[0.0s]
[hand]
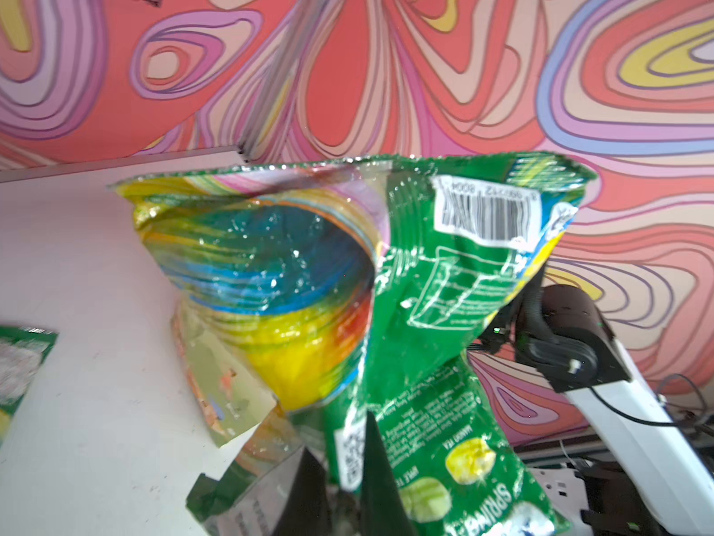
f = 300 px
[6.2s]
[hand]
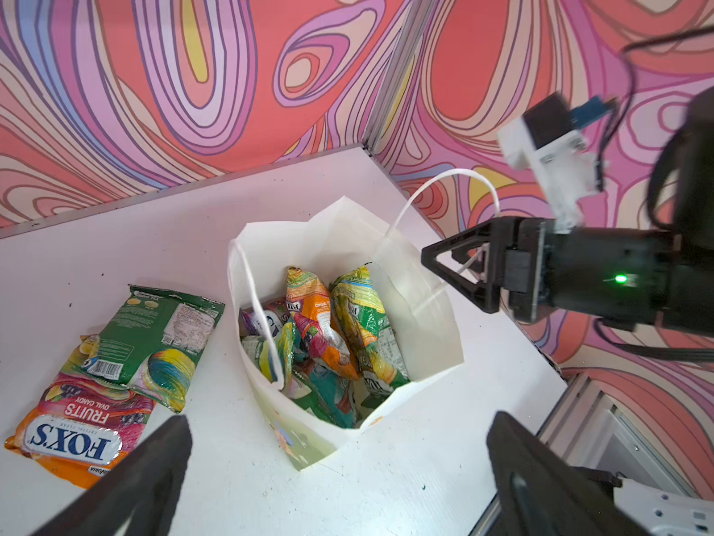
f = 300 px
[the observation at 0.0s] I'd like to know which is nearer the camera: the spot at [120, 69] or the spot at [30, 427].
The spot at [30, 427] is in front.
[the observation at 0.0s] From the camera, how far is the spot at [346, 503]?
The depth is 6.3 cm.
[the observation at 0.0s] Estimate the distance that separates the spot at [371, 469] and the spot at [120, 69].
That's roughly 66.6 cm.
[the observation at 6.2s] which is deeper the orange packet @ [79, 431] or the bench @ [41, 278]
The bench is more distant.
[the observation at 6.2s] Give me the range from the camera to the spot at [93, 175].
About 47.9 cm from the camera.
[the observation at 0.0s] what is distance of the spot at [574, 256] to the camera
It's roughly 56.1 cm from the lens.
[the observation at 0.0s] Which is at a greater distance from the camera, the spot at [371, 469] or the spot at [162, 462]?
Probably the spot at [162, 462].
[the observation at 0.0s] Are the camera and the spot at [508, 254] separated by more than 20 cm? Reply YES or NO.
NO
